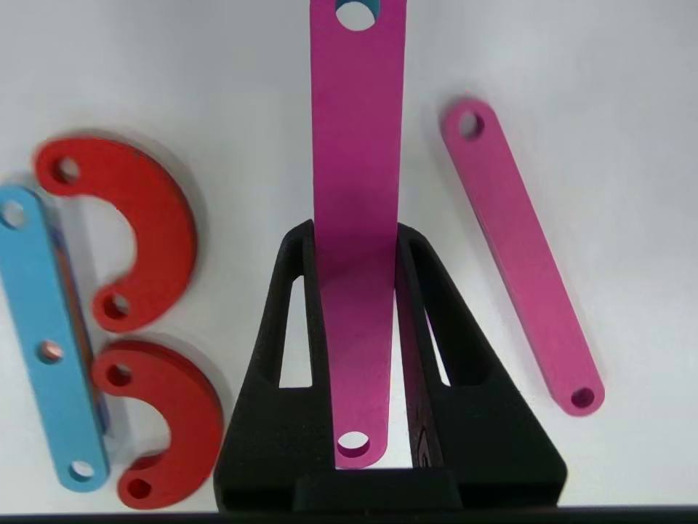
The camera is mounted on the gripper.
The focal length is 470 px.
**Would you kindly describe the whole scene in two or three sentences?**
A black two-fingered gripper holds a flat pink strip upright in the middle of the view, over a plain white surface. On the left are two red curved pieces and a light blue strip with three holes, which seems to be lying on top of something else. Another pink strip with a hole at each end lies at an angle on the right.

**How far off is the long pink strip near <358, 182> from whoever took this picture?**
10.7 cm

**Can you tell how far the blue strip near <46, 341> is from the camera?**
16.6 cm

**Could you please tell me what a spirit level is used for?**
It is used to check whether a surface is level or upright.

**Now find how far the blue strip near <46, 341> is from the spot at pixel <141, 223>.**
5.9 cm

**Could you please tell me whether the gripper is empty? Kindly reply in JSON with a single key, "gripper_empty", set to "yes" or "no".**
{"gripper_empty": "no"}

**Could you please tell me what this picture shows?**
A black gripper is holding a pink strip with holes at its ends above a white surface where other colourful flat pieces are lying.

